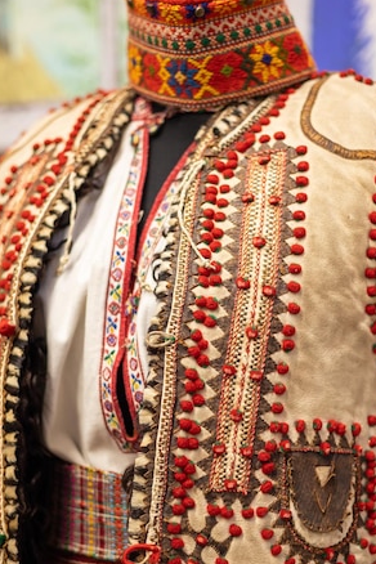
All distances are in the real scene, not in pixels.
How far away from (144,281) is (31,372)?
0.20 meters

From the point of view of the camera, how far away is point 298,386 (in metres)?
1.04

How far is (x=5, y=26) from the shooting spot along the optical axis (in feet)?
6.32

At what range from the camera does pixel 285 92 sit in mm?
1227

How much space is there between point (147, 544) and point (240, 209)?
41 centimetres

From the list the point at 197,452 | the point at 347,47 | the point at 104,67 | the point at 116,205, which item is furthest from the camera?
the point at 104,67

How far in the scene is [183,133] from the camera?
124 centimetres

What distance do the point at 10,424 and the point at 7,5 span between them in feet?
3.61

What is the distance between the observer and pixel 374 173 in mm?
1103

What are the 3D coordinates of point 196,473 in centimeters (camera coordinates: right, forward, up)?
(1, 101, -22)

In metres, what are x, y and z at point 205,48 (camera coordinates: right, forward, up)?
(0.02, 1.19, 0.31)

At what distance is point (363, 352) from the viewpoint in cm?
108

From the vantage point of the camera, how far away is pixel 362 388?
108 centimetres

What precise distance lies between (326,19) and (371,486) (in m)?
0.84

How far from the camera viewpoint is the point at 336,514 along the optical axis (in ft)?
3.42

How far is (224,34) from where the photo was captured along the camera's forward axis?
1.19 meters

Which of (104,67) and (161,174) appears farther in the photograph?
(104,67)

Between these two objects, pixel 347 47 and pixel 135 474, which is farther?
pixel 347 47

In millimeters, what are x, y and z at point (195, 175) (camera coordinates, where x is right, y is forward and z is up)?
(9, 1125, 132)

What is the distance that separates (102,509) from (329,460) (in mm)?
308

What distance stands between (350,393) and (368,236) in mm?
189

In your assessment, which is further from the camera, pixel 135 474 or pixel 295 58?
pixel 295 58

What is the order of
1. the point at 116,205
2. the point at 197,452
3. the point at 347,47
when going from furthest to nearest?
the point at 347,47 → the point at 116,205 → the point at 197,452
